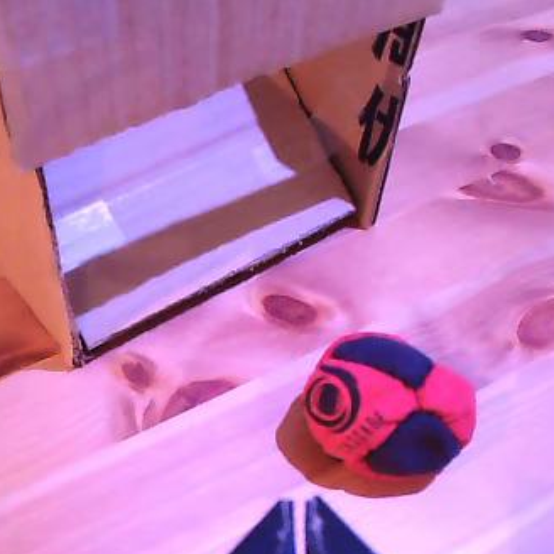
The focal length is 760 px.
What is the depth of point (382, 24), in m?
0.246
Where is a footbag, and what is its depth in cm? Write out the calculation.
Position in the image: (389, 406)
Opposite edges: (314, 368), (458, 453)
Size in the image = sqrt((458 - 314)^2 + (453 - 368)^2) = 167 px
True size: about 5.5 cm
Depth = focal length * true size / size in the image = 760 * 5.5 / 167 = 25.0 cm
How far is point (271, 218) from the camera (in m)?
0.321
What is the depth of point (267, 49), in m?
0.225
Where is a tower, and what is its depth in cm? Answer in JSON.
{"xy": [144, 44], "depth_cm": 19.7}
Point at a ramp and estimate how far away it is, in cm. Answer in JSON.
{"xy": [179, 215], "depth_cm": 31.0}
